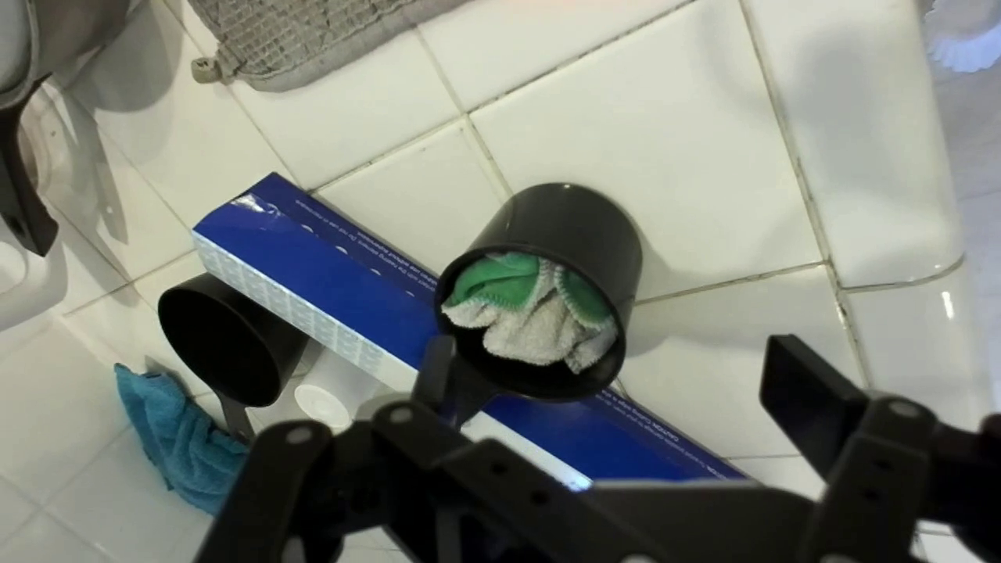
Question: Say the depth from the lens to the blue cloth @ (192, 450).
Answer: 517 mm

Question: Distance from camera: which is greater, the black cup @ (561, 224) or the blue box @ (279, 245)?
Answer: the blue box

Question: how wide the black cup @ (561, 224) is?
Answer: 72 mm

